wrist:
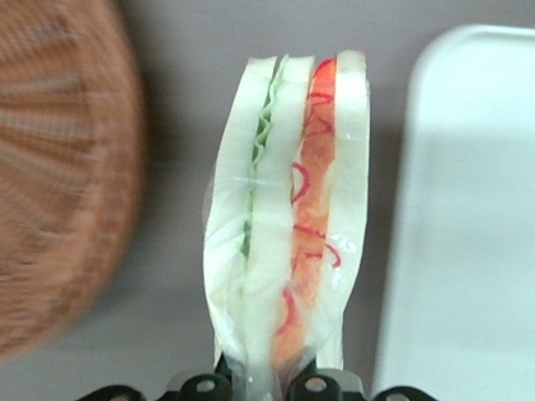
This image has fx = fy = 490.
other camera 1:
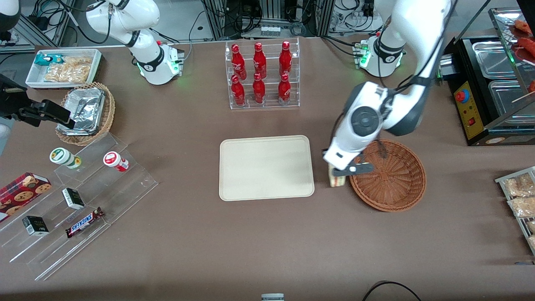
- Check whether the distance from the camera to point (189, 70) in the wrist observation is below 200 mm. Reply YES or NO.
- NO
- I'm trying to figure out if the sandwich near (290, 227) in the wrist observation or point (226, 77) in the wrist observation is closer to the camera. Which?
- the sandwich near (290, 227) in the wrist observation
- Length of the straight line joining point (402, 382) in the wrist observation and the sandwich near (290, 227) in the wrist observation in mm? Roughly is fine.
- ~230 mm
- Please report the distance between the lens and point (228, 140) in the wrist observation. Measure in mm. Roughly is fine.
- ~149 mm
